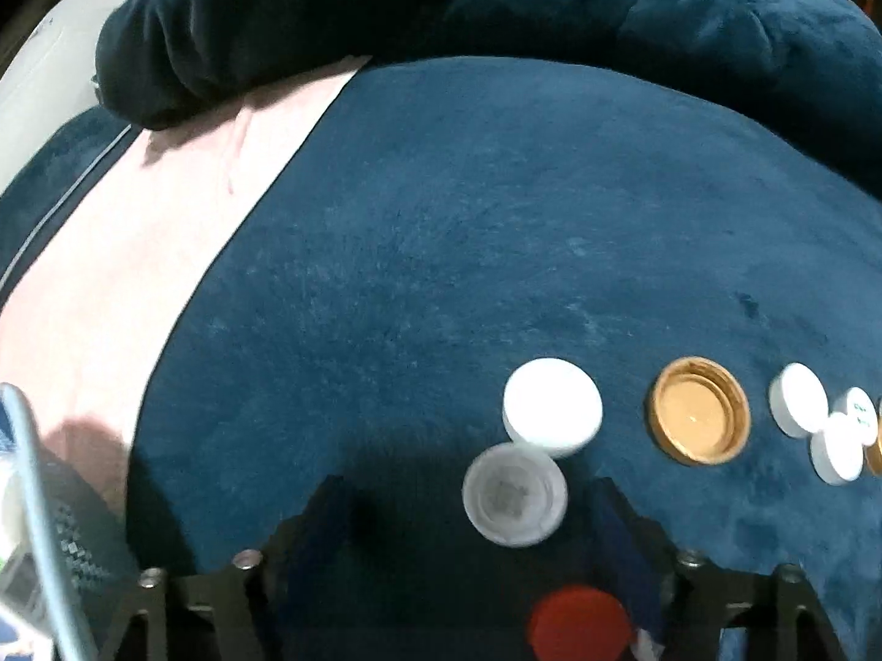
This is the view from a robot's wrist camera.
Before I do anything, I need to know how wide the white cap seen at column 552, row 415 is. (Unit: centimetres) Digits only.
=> 3.3
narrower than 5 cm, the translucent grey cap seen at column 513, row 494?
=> Yes
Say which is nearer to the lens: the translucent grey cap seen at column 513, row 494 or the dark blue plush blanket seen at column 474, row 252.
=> translucent grey cap
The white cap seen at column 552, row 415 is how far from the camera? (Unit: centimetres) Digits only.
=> 11.5
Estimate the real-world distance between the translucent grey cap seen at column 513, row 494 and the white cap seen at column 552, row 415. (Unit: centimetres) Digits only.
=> 2.8
